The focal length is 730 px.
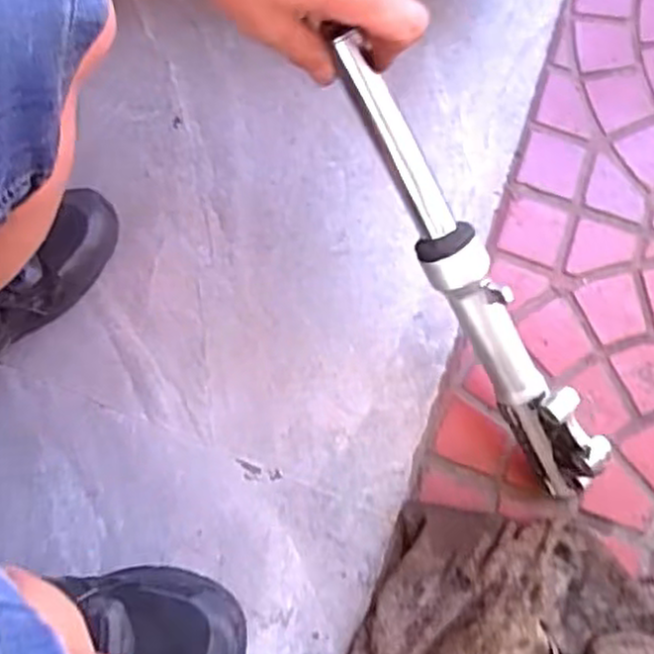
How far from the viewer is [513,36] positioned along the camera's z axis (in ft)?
2.206

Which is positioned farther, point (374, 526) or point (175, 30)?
point (175, 30)

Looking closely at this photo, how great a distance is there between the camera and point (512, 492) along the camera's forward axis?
61.0 cm

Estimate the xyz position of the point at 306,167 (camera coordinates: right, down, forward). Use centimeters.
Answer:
(-1.9, -15.2, 67.1)

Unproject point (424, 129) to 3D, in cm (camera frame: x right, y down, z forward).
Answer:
(9.2, -18.7, 66.5)

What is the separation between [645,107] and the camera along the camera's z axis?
65.8 cm

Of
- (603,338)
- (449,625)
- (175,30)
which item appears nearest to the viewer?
(449,625)

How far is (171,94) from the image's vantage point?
699 mm

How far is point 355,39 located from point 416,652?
43.9 centimetres

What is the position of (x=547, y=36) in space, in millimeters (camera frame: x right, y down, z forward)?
(213, -281, 669)

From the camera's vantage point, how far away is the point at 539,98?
2.148 ft

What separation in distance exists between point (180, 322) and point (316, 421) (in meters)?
0.150

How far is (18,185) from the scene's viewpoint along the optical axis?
34.1 centimetres

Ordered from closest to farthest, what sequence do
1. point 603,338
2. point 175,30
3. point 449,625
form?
point 449,625 < point 603,338 < point 175,30

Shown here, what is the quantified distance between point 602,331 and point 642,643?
0.233 meters

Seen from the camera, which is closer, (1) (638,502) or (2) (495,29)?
(1) (638,502)

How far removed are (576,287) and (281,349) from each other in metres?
0.262

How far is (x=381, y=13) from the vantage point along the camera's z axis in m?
0.375

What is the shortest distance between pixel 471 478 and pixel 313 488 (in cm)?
12.8

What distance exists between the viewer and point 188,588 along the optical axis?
23.57 inches

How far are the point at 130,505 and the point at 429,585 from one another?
0.255m

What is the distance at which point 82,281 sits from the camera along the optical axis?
663 millimetres

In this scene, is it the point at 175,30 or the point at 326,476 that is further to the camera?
the point at 175,30
